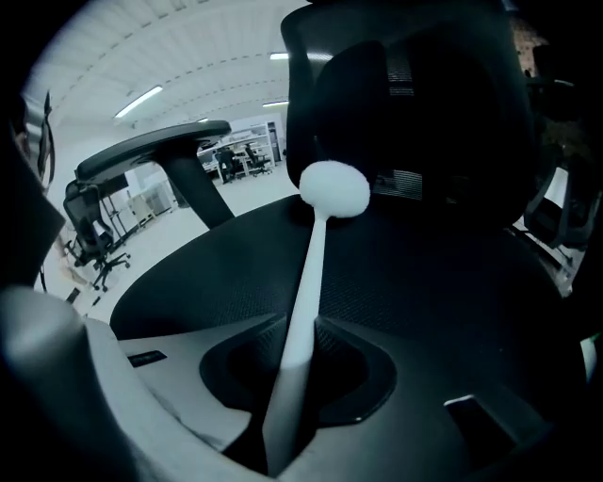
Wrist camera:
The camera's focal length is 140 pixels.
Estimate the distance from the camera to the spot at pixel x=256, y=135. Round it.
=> Roughly 5.8 m
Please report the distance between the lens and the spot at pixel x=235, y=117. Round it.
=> Roughly 5.1 m
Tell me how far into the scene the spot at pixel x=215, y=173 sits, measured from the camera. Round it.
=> Roughly 6.8 m
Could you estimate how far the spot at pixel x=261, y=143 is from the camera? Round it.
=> Roughly 6.1 m
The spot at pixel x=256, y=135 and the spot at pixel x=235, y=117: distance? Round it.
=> Roughly 1.4 m
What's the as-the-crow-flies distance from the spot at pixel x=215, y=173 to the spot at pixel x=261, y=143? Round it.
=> Roughly 3.1 m
